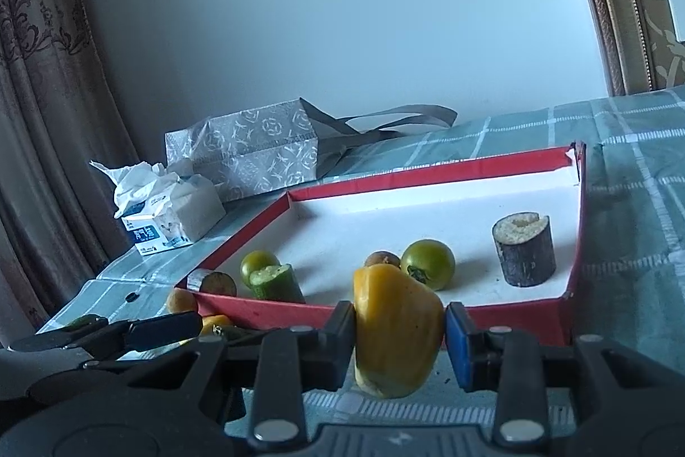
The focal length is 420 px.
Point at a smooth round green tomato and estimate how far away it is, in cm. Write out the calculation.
Pixel: (428, 260)
Opposite edges: (407, 248), (453, 275)
Apparent size = sqrt((453 - 407)**2 + (275 - 248)**2) = 53 px
Actual size ~ 3.3 cm
Depth = focal length * actual size / apparent size = 420 * 3.3 / 53 = 26.2 cm
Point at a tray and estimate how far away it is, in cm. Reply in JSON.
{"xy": [324, 229], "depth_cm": 41.5}
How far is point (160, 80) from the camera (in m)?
0.97
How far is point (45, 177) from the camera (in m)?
0.76
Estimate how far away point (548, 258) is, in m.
0.23
